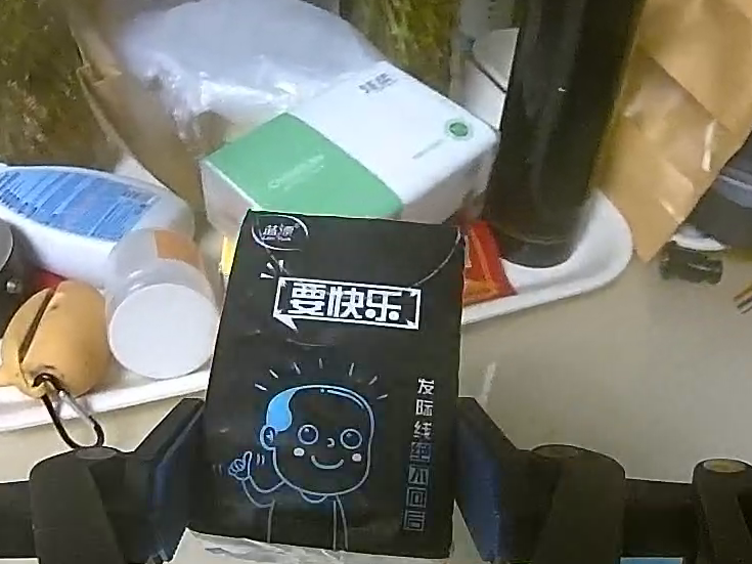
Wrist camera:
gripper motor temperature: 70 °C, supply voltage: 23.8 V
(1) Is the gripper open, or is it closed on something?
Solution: It's closed on a black packet, with a jaw on either side.
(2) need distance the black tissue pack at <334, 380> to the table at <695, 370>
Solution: Roughly 13.2 in.
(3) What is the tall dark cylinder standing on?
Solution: It's standing on the white tray.
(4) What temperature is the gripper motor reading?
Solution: The gripper motor is reading 70 °C.
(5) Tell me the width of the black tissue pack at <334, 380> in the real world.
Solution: Roughly 1.8 in.
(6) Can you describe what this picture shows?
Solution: A black gripper holds a black packet with Chinese writing and a cartoon face above a pale surface, with a white tray of bottles, a green-and-white box and other items behind it.
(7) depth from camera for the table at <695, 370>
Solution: Roughly 15.5 in.
